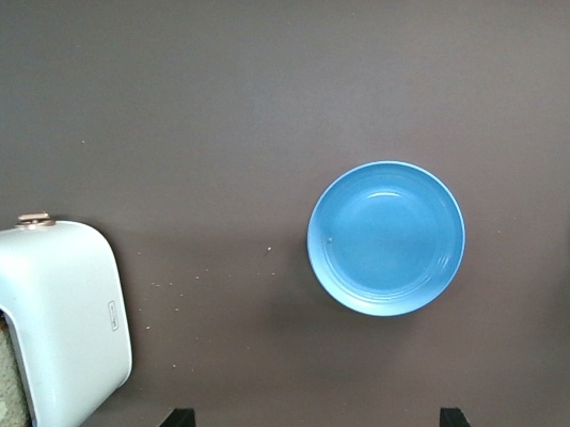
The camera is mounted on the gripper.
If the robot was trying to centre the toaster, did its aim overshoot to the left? no
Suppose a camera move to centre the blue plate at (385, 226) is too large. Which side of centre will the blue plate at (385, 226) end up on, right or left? left
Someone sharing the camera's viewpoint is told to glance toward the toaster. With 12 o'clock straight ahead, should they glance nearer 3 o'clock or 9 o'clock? 9 o'clock
